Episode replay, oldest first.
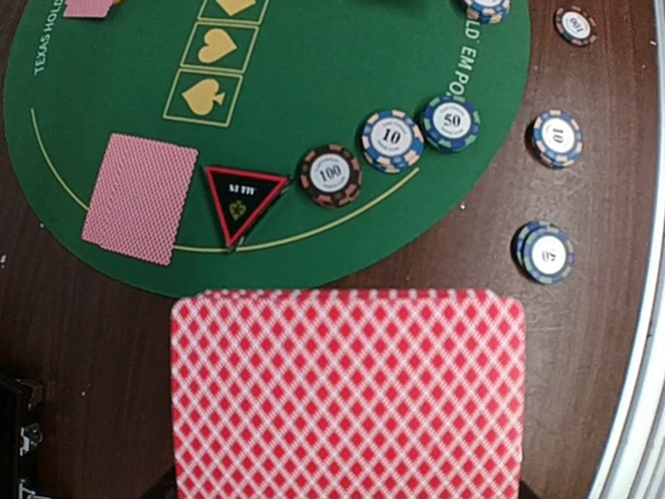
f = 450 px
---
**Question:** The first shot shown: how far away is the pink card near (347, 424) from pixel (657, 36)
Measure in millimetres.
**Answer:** 437 millimetres

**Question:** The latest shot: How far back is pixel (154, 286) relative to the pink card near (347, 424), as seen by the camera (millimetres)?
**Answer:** 241 millimetres

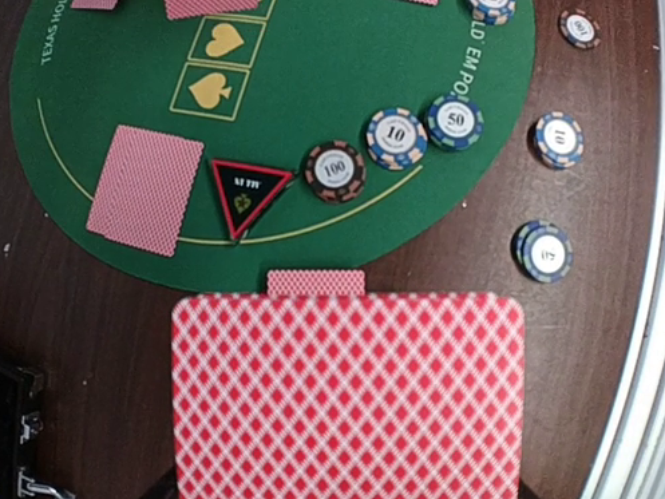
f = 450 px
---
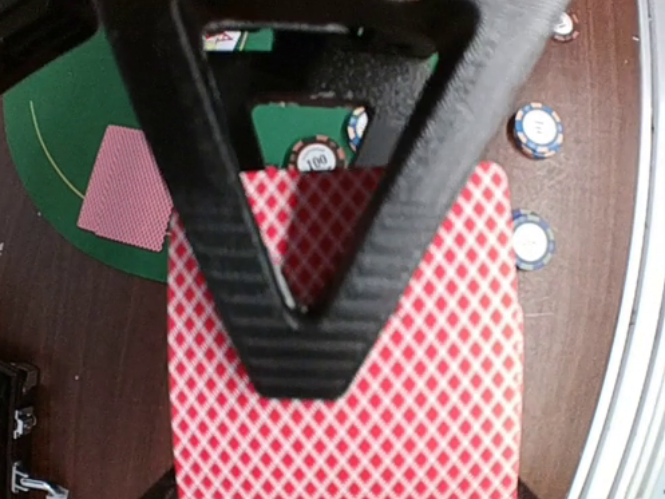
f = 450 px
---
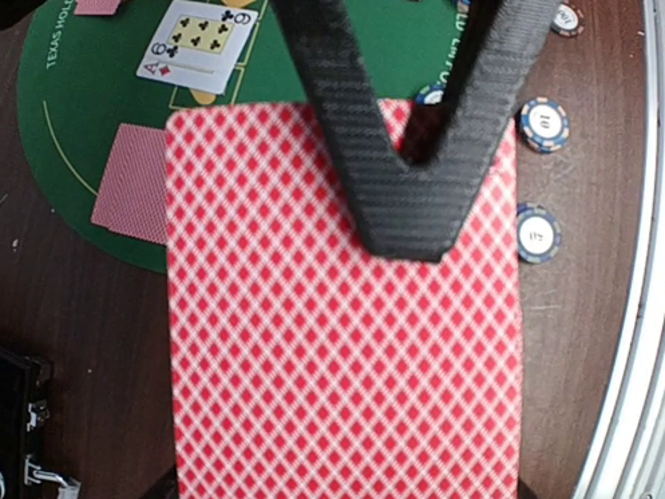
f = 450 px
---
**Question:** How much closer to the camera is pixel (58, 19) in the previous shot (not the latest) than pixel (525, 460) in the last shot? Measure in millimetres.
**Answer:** 209 millimetres

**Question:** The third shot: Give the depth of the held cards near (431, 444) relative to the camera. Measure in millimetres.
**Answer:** 71 millimetres

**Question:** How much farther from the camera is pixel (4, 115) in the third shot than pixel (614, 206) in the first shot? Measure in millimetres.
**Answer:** 47 millimetres

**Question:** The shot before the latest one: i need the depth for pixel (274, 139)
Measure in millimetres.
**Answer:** 324 millimetres

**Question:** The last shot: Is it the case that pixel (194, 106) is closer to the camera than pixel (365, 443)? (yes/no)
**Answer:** No

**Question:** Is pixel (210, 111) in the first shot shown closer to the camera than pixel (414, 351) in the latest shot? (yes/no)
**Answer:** No

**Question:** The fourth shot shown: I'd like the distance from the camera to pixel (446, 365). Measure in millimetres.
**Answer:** 72 millimetres

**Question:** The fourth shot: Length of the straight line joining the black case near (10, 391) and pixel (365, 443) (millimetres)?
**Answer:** 383 millimetres

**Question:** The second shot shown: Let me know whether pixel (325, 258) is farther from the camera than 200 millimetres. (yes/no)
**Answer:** Yes

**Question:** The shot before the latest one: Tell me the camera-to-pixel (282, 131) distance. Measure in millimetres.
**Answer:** 324 millimetres

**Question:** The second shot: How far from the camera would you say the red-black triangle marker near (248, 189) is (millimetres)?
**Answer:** 306 millimetres

